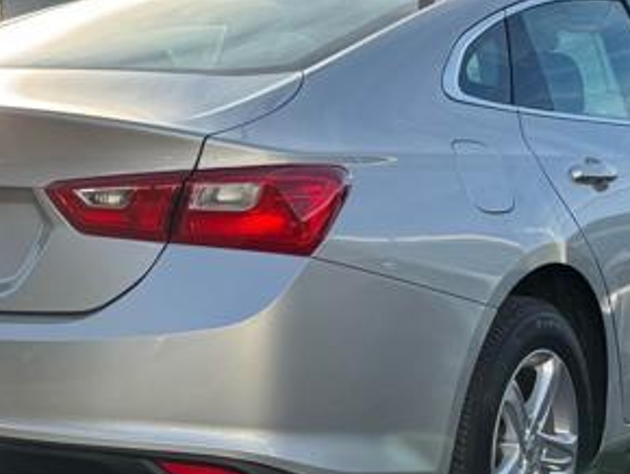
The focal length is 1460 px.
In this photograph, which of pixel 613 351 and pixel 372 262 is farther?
pixel 613 351

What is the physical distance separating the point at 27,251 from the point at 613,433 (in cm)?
192

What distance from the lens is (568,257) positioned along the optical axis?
3840mm

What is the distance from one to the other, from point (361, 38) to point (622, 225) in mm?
1010

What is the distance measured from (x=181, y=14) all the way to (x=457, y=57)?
86cm

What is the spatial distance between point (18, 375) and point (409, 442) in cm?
89

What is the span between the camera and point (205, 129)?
10.3 feet

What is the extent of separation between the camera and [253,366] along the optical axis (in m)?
3.04

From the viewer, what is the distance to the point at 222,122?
125 inches

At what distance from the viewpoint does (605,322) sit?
13.4 feet

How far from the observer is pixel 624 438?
4.31 m

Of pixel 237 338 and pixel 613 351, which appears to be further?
pixel 613 351

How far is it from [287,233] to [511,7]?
1.37 metres

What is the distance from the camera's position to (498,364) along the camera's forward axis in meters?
3.58

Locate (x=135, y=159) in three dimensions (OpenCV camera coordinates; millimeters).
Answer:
(-384, -165, 3120)

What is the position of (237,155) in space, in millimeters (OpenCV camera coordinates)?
(-165, -174, 3123)

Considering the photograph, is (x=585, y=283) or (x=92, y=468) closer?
(x=92, y=468)

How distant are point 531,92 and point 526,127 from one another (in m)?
0.19

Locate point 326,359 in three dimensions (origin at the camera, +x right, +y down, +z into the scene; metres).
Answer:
(0.03, 0.26, 3.13)

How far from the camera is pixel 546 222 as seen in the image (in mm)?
3767

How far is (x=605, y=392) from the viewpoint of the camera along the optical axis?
13.7 feet
